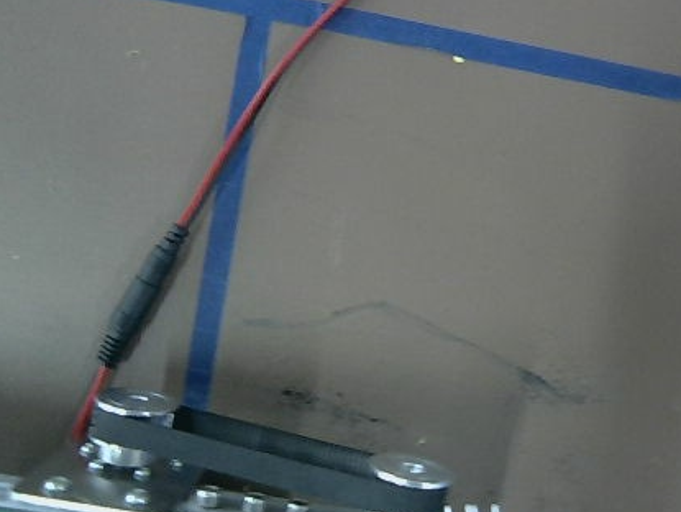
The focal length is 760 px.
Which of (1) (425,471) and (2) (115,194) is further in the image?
(2) (115,194)

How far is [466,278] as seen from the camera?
0.980ft

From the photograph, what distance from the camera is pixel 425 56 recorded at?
0.294 m

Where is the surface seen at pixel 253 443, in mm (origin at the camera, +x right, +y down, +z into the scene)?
(-29, 64, 260)

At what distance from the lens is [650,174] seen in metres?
0.296

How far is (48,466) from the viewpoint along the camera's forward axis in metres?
0.260

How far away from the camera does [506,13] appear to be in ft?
0.961

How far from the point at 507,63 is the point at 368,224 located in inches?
3.25

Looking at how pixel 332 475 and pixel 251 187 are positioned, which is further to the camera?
pixel 251 187

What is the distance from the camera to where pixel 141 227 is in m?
0.298

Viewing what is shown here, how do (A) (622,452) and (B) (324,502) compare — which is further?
(A) (622,452)

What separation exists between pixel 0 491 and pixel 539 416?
0.195 meters

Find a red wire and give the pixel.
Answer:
(278,73)

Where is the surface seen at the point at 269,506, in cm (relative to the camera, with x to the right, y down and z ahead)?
(-2.3, 8.1, 24.6)

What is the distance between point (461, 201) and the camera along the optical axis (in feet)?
0.975

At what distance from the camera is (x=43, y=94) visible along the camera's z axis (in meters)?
0.296

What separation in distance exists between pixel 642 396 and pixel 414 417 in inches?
3.75

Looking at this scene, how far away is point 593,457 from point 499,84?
0.156 meters
